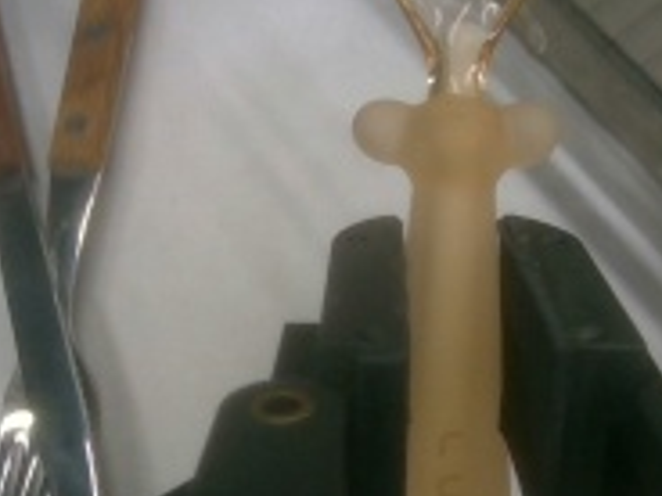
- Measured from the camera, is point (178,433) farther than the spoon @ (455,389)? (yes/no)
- Yes.
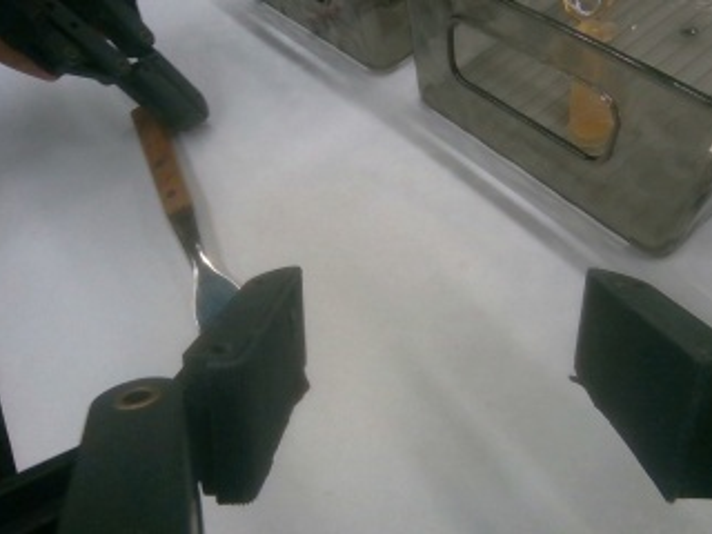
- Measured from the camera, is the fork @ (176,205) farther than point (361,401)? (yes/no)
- Yes.
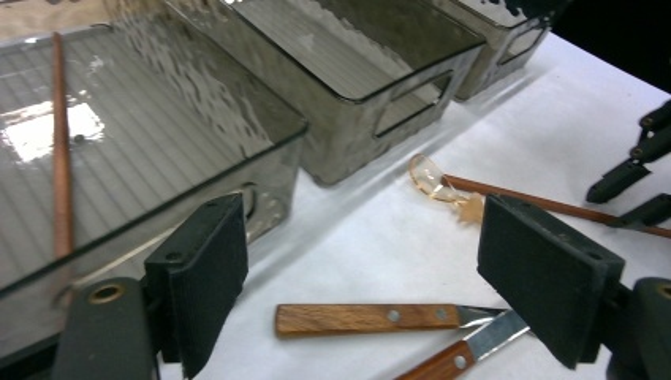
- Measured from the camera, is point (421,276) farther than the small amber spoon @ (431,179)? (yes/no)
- No.
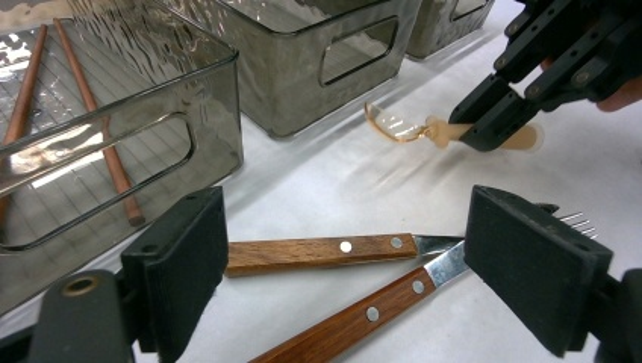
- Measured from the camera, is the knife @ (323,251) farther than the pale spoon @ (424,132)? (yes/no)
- No.
